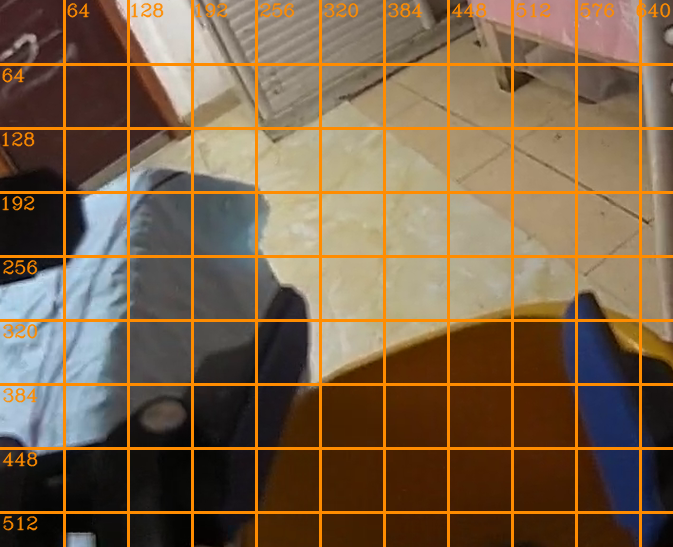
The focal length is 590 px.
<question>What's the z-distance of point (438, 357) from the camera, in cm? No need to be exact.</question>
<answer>32</answer>
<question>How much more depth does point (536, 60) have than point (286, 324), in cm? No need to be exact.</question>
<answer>145</answer>
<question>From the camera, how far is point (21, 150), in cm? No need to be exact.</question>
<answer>241</answer>
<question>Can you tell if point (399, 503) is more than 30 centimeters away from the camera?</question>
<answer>Yes</answer>
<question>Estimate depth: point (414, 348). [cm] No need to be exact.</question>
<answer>32</answer>
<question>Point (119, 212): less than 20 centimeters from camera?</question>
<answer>No</answer>
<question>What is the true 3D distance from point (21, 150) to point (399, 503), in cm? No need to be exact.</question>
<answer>262</answer>
